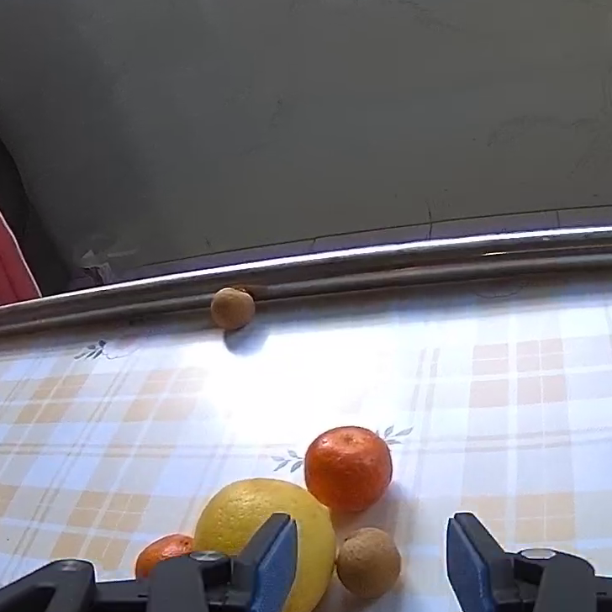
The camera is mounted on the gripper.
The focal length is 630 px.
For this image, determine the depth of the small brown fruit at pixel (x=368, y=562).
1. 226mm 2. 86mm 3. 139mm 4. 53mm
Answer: 1
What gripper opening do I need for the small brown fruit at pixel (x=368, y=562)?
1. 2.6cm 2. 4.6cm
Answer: 1
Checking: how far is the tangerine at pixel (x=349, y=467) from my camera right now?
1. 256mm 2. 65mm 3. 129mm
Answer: 1
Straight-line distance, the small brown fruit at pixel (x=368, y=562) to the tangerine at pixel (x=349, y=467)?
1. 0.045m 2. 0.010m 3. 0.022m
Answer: 1
